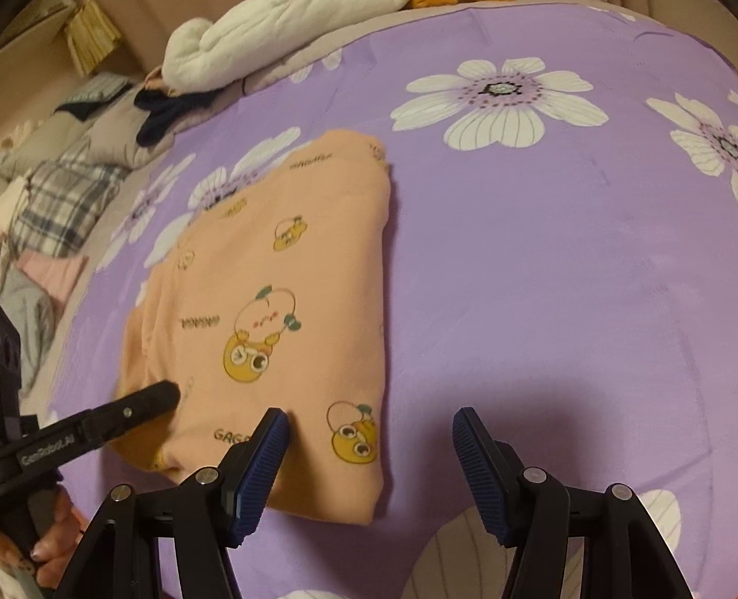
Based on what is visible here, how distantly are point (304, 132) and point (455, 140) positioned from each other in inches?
7.58

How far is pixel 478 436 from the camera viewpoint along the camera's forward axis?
87mm

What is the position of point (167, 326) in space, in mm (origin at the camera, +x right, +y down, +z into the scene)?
(-133, 15, 180)

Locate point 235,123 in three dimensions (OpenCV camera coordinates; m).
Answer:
(-0.244, -0.330, 0.488)

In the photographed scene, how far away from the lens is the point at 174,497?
0.188ft

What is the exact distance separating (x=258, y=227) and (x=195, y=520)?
17.2cm

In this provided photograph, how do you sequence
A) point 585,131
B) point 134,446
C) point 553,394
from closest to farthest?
point 553,394, point 134,446, point 585,131

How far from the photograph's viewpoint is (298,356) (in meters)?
0.135

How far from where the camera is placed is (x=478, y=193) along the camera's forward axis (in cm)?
19.4

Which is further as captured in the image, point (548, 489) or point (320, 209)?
point (320, 209)

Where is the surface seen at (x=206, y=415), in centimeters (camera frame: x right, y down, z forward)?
(-8.3, 5.7, 13.9)

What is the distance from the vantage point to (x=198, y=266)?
190 millimetres

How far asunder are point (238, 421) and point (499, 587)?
0.452ft

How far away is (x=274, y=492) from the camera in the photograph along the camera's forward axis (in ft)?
0.366

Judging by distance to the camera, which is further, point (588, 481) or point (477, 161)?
point (477, 161)

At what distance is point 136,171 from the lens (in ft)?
2.289

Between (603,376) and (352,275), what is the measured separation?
0.127 metres

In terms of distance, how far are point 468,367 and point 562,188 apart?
0.473 ft

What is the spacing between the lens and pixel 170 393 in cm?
15.5

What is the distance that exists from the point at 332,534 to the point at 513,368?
112 mm

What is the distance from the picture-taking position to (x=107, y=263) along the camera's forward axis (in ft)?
1.325

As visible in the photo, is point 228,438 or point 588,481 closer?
point 588,481

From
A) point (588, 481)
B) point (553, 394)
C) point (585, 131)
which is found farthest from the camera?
point (585, 131)
